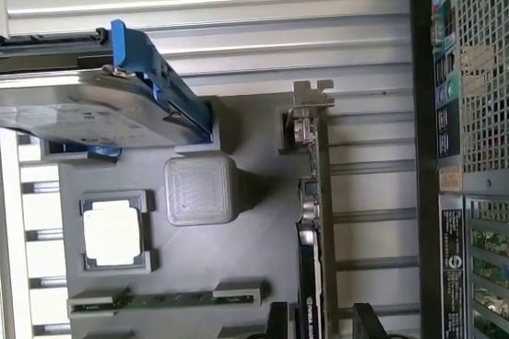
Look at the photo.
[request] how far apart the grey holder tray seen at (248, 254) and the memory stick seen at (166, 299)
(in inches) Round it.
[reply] about 3 in
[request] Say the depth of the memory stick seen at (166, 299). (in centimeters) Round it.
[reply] about 28 cm
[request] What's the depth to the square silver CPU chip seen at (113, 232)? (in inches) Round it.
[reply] about 11 in
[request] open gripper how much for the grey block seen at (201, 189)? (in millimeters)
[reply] about 28 mm
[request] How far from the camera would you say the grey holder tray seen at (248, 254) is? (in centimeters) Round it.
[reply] about 29 cm
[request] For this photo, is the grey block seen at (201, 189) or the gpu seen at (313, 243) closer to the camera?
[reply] the grey block
